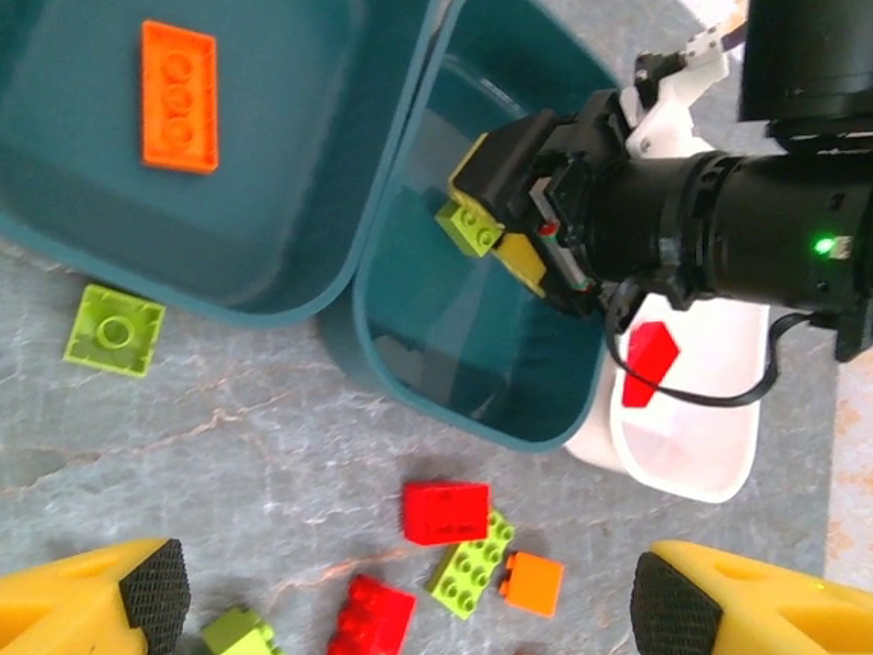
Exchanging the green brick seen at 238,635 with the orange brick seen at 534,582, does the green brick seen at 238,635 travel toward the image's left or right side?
right
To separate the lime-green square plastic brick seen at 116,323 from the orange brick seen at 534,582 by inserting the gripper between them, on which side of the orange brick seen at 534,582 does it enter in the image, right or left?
left
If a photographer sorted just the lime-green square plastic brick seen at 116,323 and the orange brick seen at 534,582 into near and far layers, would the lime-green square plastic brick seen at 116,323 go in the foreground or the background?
the foreground
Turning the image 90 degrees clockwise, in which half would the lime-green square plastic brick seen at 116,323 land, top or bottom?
top
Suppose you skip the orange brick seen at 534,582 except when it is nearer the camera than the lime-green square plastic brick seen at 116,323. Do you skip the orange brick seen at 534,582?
yes
